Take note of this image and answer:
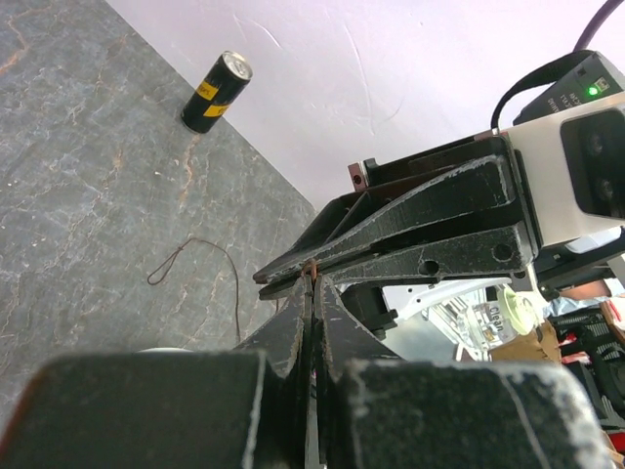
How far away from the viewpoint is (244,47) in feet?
2.309

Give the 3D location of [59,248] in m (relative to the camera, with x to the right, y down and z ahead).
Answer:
(-0.293, 0.015, 0.428)

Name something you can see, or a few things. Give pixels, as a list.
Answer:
- wire [314,264]

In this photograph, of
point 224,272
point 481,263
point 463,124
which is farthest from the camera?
point 463,124

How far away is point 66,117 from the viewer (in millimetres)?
514

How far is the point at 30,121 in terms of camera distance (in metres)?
0.477

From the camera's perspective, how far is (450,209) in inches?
6.77

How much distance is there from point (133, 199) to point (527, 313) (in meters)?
0.891

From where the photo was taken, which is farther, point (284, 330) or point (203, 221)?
point (203, 221)

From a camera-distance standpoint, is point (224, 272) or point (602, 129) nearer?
point (602, 129)

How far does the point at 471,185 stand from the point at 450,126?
583mm

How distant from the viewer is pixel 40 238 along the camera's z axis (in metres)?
0.420

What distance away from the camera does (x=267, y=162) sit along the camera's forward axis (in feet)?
2.562

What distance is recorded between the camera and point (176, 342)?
18.51 inches

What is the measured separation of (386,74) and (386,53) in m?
0.035

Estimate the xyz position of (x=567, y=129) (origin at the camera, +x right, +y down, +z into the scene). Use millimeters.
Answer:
(105, -45, 159)

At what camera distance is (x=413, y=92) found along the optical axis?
67.6cm

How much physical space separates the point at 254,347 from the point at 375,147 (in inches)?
28.02
